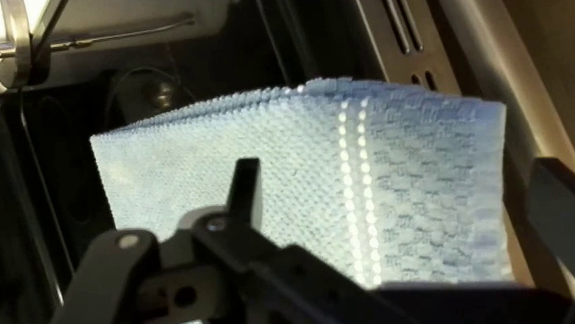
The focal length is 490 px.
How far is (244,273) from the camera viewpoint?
0.320ft

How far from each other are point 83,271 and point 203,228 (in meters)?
0.026

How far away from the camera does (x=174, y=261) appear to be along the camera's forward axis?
0.377 feet

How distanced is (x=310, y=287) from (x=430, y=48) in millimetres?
239

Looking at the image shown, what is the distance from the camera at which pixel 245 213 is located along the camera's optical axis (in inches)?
5.02

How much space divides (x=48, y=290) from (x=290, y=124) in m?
0.562

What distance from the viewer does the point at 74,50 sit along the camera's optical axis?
46.4 cm

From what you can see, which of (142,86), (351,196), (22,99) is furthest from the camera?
(22,99)

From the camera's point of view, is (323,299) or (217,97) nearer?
(323,299)

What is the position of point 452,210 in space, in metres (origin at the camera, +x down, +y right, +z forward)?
(0.019, 0.065, 0.194)

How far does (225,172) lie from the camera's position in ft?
0.938

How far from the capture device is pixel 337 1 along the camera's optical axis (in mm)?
259

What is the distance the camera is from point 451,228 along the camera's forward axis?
0.197 meters

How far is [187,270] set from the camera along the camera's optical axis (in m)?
0.113

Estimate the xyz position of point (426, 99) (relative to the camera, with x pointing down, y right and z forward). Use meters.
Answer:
(-0.026, 0.057, 0.200)

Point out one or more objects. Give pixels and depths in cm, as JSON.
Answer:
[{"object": "oven handle", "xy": [497, 43], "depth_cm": 23.4}]

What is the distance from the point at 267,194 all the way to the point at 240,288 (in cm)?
15.8

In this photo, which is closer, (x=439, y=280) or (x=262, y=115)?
(x=439, y=280)
